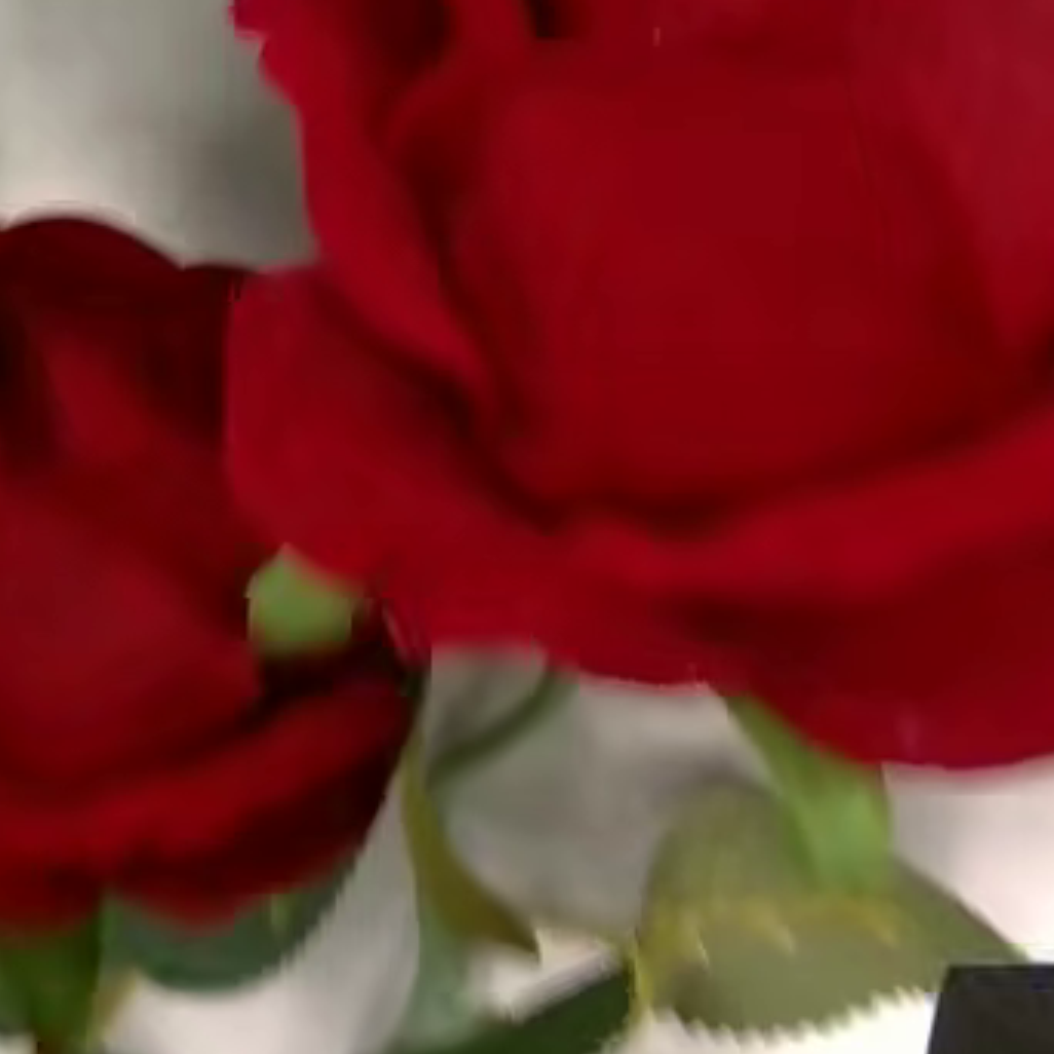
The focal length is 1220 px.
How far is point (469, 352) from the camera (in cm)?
8.8
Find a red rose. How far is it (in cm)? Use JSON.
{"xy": [4, 556], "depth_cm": 10.7}
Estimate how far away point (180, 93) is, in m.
0.165
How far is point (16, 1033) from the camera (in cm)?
19.4
